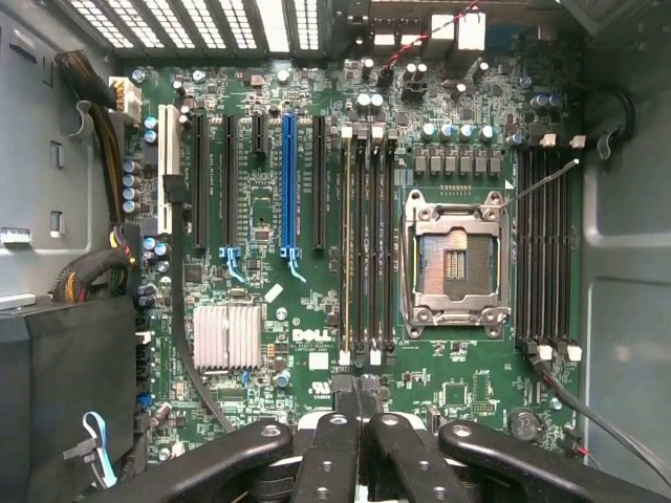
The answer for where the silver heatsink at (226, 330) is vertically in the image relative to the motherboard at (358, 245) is down.
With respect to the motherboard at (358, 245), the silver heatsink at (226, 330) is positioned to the left in the frame.
